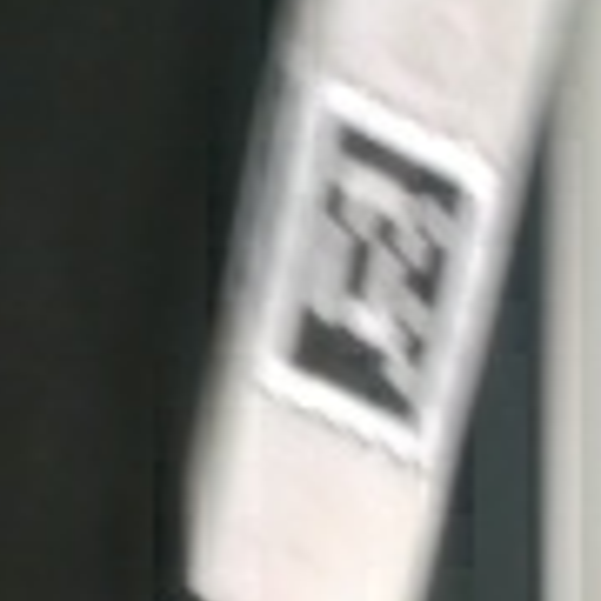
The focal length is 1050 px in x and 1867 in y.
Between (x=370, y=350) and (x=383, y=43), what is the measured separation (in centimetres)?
2.3

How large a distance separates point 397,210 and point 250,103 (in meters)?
0.035

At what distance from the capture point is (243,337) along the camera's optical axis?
14.1cm

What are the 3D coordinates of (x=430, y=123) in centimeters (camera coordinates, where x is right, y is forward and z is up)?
(1.7, 14.0, 1.3)

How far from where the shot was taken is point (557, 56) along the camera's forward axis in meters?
0.164

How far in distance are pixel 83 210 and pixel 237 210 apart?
0.080 feet

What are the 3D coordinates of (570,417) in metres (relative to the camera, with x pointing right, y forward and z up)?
(0.042, 0.167, -0.010)

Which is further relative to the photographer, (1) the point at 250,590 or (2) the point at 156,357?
(2) the point at 156,357

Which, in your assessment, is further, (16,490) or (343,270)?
(16,490)

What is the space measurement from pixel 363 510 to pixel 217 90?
4.6cm

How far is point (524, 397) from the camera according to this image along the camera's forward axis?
17.7 cm

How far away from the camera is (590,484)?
0.519ft

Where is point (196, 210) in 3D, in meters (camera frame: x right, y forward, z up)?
(-0.016, 0.167, 0.008)

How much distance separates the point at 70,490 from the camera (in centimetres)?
16.9

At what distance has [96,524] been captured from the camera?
17.1cm

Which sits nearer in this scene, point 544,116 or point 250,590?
point 250,590

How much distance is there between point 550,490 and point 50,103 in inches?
3.49

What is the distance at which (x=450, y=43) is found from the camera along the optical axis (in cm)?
13.9

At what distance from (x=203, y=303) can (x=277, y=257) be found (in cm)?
3.2

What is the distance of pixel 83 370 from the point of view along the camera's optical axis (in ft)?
0.550

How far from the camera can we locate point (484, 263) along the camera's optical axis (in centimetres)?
14.3
